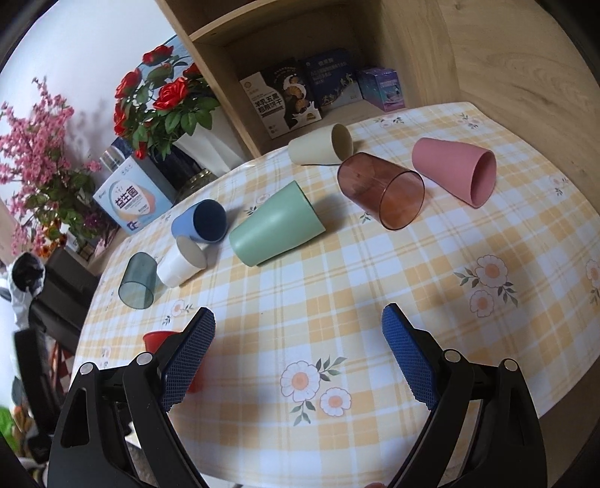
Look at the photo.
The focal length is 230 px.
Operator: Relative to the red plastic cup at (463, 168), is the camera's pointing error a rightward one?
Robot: No.
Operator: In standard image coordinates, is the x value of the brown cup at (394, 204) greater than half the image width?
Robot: Yes.
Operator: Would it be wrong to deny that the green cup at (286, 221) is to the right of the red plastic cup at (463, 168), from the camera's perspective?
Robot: No.
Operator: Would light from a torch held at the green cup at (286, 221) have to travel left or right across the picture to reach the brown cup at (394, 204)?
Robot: Right.
